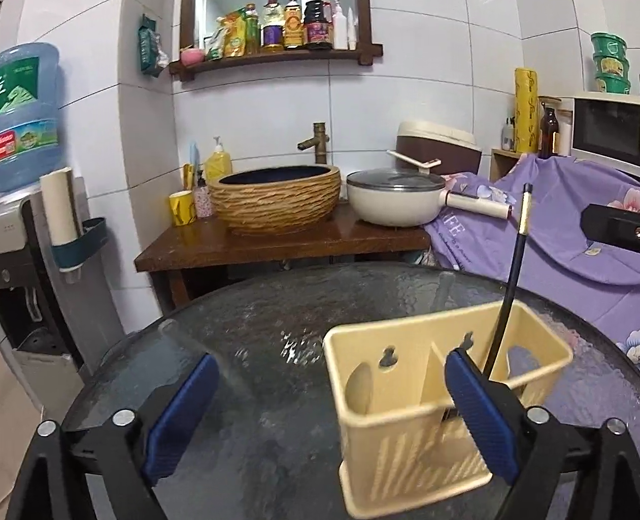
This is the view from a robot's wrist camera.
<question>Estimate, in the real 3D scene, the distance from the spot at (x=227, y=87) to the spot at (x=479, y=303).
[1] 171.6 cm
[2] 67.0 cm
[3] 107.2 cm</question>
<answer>[3] 107.2 cm</answer>
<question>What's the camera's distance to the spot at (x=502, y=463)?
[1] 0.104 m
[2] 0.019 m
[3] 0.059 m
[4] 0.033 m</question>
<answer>[3] 0.059 m</answer>
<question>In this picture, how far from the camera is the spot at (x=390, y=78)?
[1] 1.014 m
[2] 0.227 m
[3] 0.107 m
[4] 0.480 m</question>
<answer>[1] 1.014 m</answer>
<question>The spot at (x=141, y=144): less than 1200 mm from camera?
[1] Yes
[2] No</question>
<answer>[1] Yes</answer>
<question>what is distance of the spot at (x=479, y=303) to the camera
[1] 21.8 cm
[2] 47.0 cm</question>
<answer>[2] 47.0 cm</answer>
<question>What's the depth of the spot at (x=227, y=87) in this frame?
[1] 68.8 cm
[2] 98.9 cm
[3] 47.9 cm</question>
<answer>[2] 98.9 cm</answer>
